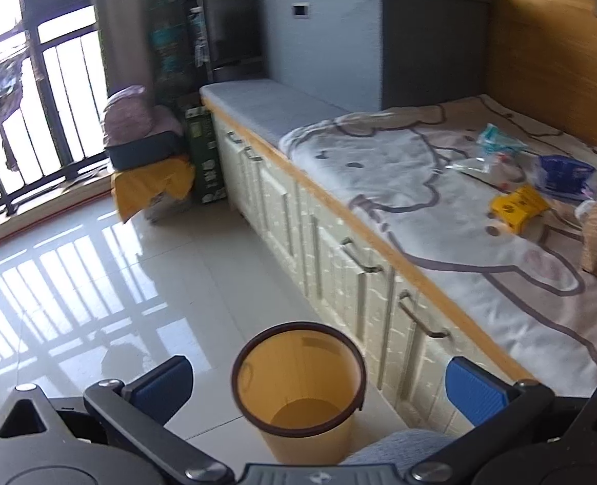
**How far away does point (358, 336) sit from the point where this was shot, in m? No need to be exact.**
Approx. 0.82 m.

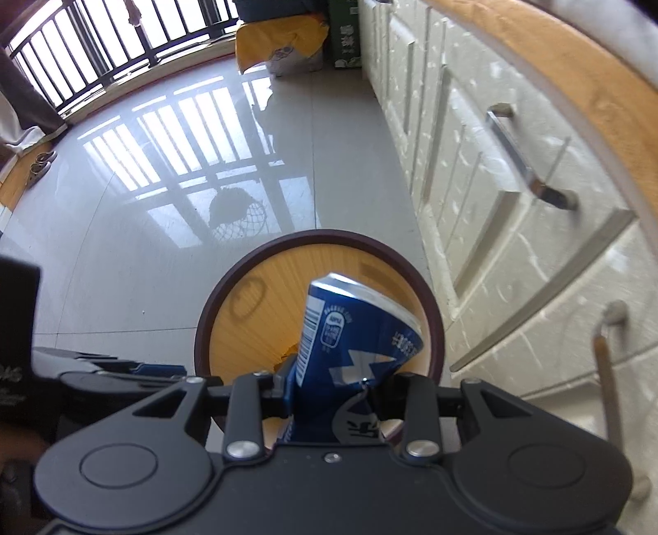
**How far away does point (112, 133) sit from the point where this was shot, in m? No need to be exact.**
Approx. 1.09 m.

